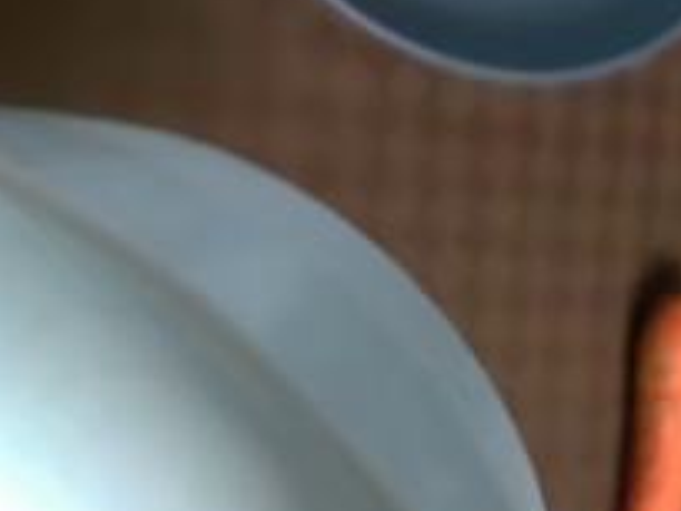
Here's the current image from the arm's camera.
- Which one is more in the foreground, the surface at (x=555, y=382) or the surface at (x=31, y=392)?
- The surface at (x=31, y=392)
- how about the surface at (x=302, y=55), is it farther than 600 millimetres from the camera
- No
- How far back from the lens is the surface at (x=378, y=182)?
- 324 millimetres
- I'd like the distance from the camera to the surface at (x=669, y=65).
- 368 millimetres
- How far is the surface at (x=161, y=105) from me, looking through this camera?
- 296 millimetres
- distance from camera to the surface at (x=78, y=475)?
- 150 millimetres
- Next, the distance between the surface at (x=302, y=55) and the surface at (x=161, y=105).
- 42 millimetres
